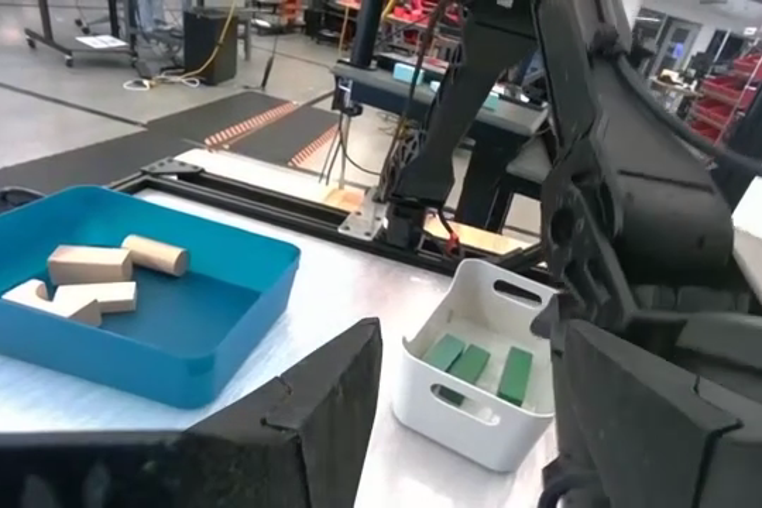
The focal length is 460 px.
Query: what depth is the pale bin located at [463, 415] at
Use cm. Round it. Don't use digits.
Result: thirty-six centimetres
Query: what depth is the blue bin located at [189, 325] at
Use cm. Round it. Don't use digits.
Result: forty-four centimetres
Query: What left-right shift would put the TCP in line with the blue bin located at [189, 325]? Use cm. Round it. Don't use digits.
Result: twenty-four centimetres to the left
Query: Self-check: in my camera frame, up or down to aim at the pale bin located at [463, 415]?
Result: down
